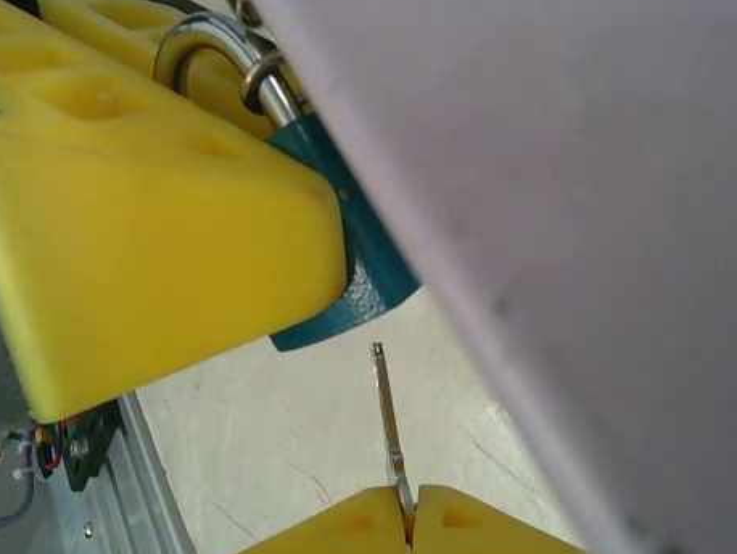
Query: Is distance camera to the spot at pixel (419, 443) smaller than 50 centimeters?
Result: yes
